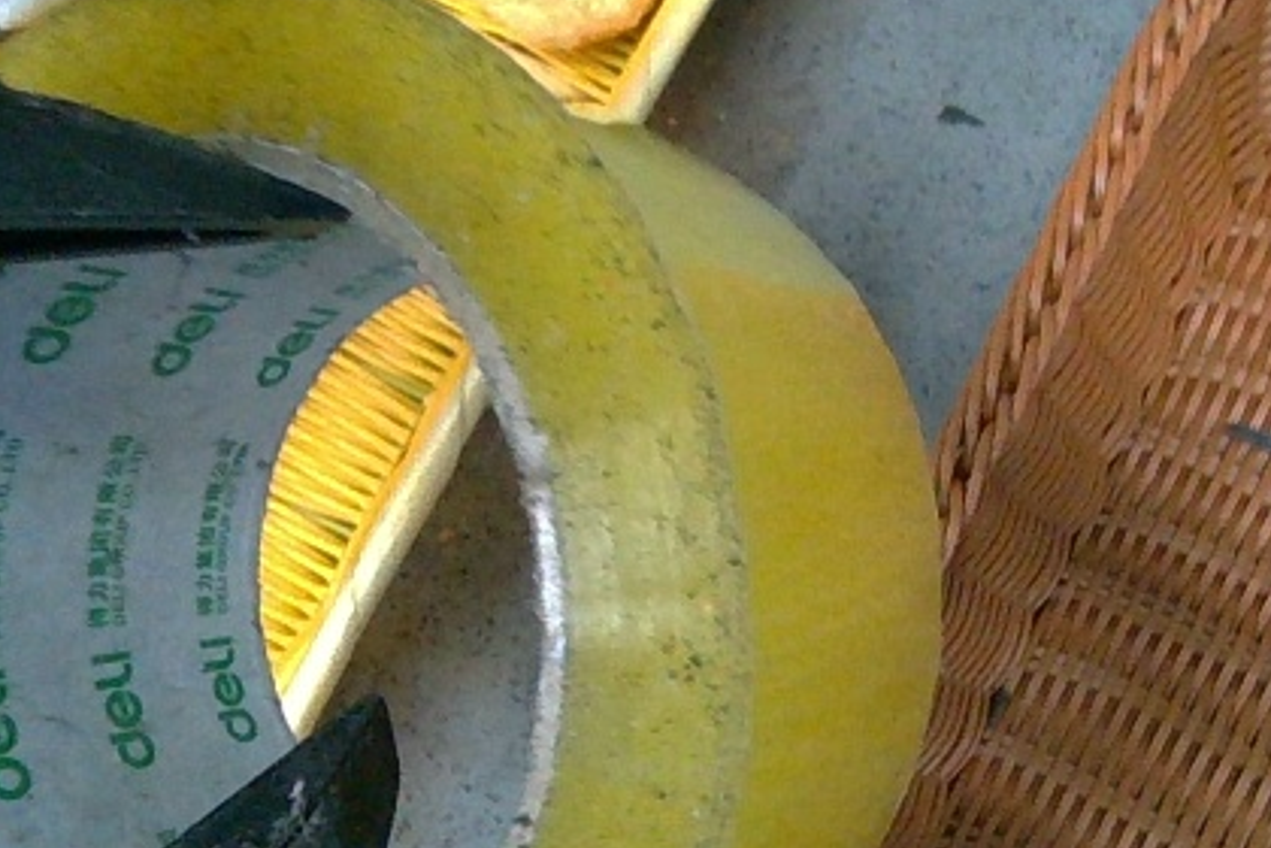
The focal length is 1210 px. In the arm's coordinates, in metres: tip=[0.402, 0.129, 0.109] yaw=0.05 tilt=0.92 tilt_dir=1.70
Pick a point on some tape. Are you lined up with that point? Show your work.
Tape: at (700, 455)
Where the gripper would land if lowered vertically: (868, 727)
Gap right in the picture ≈ -0.011 m
Gap up in the picture ≈ 0.014 m
Picture right, in the arm's axes = (cos(yaw), sin(yaw)) = (cos(0.05), sin(0.05)) = (0.999, 0.050)
Picture up, in the arm's axes = (-sin(yaw), cos(yaw)) = (-0.050, 0.999)
Move = gap right · picture right + gap up · picture up = -0.011 · (0.999, 0.050) + 0.014 · (-0.050, 0.999) = (-0.012, 0.013) m
Target = tip + move = (0.402, 0.129) + (-0.012, 0.013) = (0.390, 0.142) m
Length of the move = √((-0.012)² + 0.013²) = 0.018 m
Lined up (within 0.02 m)? 0.018 < 0.02, so yes
